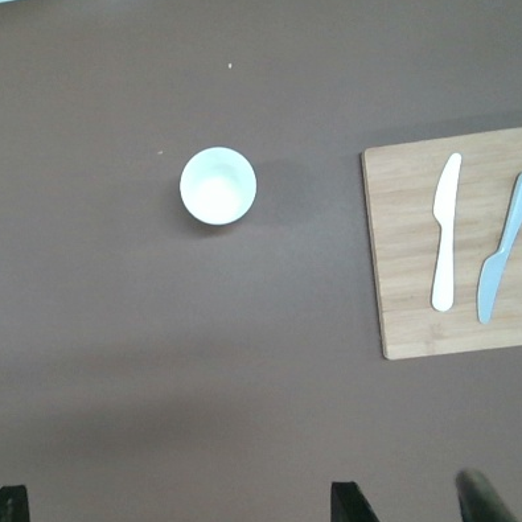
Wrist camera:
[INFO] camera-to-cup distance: 56cm
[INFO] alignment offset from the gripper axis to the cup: 2cm right, 15cm up
